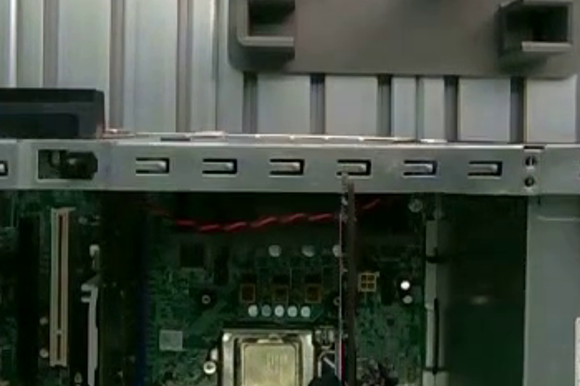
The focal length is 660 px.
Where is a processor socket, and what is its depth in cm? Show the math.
Pixel: (265, 365)
Edge pixels: (222, 369), (314, 369)
Apparent span = 314 − 222 = 92 px
Actual span ≈ 5.1 cm
Distance from the camera = focal length × actual span / apparent span = 660 × 5.1 / 92 = 36.6 cm
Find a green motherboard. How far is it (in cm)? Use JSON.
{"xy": [163, 332], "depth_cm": 37.1}
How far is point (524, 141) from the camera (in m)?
0.368
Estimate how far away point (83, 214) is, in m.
0.364
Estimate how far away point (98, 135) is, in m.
0.255
